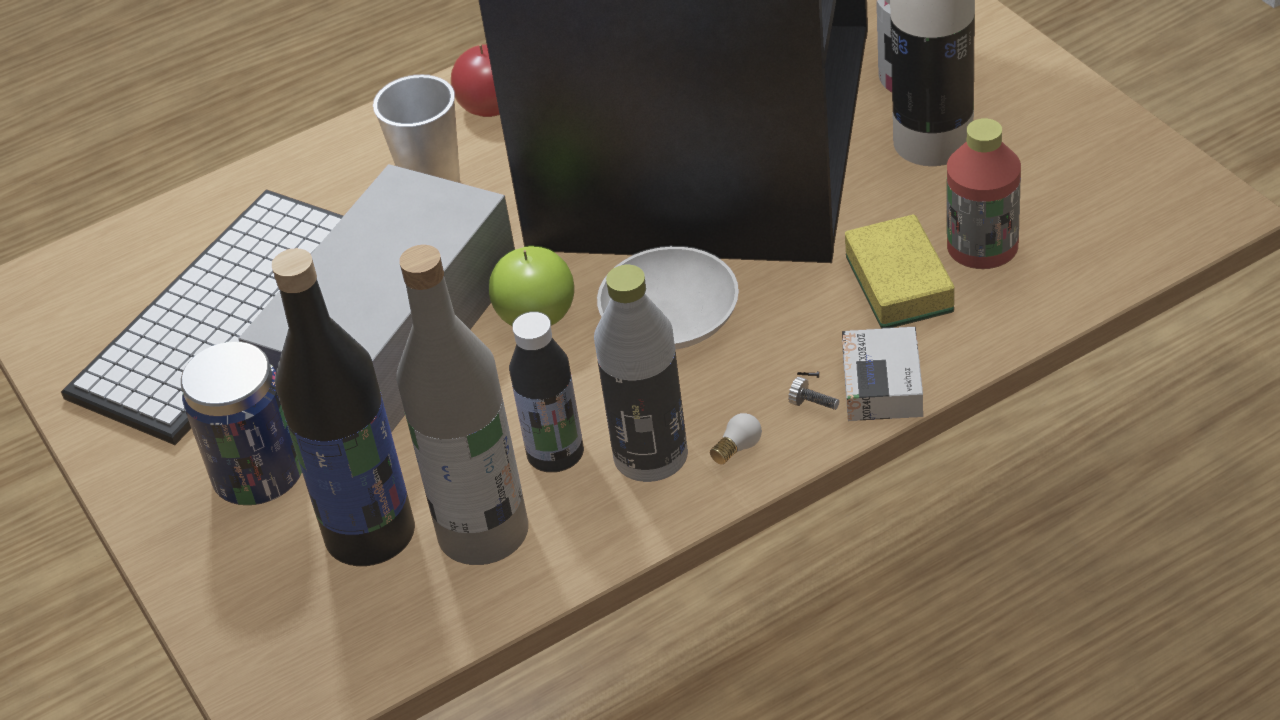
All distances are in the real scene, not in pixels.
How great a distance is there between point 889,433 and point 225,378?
548 millimetres

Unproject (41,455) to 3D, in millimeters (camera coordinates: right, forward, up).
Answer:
(-792, 2864, -126)

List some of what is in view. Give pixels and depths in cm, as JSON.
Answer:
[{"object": "cup", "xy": [420, 125], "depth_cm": 198.5}, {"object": "sponge", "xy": [899, 272], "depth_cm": 189.4}]

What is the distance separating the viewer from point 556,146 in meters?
1.913

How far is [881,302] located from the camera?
6.136 ft

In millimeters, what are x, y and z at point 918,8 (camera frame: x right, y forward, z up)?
(246, 1914, 311)

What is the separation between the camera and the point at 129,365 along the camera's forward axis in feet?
6.332

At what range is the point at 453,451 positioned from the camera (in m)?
1.651

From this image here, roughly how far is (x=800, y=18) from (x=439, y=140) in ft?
1.327

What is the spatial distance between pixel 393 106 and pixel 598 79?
0.275 meters

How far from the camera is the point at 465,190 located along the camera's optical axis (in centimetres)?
194.3

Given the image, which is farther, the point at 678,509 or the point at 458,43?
the point at 458,43

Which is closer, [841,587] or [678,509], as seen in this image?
[678,509]

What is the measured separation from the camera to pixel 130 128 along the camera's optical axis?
10.990 ft

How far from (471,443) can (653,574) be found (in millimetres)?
196

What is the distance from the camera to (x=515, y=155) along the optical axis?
6.326ft

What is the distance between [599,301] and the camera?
1907mm

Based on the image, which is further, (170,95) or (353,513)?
(170,95)
